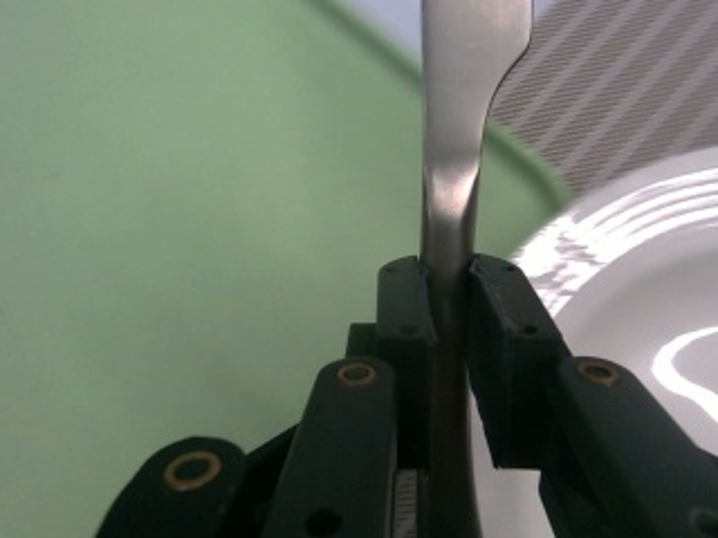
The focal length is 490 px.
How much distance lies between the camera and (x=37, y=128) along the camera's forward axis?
0.777 feet

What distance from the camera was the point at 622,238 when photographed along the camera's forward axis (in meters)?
0.144

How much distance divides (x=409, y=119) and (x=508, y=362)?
14.5cm

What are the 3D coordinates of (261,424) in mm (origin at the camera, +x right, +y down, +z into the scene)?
(-37, 60, 191)

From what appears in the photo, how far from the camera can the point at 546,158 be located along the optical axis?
182 millimetres

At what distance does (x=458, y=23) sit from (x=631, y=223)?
90mm

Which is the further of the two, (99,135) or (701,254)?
(99,135)

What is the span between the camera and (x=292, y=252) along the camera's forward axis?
20.0 cm

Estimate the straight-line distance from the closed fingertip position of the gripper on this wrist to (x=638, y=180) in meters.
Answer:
0.082

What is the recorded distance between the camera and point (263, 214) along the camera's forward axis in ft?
0.674

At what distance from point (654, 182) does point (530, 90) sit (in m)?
0.068

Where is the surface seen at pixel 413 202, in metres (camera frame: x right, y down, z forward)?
(0.022, -0.026, 0.192)

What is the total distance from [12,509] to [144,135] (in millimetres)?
163

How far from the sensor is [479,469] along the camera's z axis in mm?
138

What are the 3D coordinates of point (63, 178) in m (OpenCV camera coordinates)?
(-0.131, -0.041, 0.229)

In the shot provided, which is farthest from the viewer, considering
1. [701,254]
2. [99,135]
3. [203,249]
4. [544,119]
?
[99,135]

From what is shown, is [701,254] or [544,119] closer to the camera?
[701,254]

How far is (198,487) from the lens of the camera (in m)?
0.055

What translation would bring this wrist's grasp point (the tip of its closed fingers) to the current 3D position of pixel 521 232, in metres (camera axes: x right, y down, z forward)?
(0.043, -0.020, 0.069)

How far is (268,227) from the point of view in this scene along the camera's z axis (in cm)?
20.4

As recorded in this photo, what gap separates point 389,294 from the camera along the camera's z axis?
0.289 ft

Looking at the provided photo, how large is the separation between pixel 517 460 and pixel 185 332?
16.0 centimetres

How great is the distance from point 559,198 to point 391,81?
0.276 ft

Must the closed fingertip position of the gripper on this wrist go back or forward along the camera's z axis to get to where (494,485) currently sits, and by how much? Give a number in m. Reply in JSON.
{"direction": "forward", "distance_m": 0.028}

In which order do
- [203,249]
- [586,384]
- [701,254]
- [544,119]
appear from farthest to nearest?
[203,249]
[544,119]
[701,254]
[586,384]

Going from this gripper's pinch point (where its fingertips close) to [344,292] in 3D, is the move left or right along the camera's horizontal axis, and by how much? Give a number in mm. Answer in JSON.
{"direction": "left", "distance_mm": 24}

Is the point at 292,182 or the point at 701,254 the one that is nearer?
the point at 701,254
